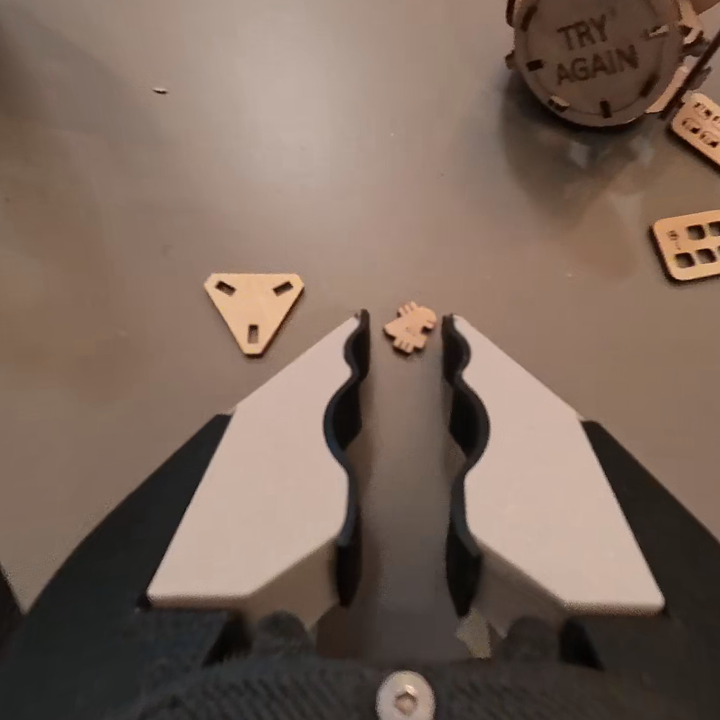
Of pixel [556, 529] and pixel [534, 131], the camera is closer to pixel [556, 529].
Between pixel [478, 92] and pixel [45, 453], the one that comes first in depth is pixel [45, 453].
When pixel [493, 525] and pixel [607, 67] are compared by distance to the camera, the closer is pixel [493, 525].
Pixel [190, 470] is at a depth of 8.5 cm.
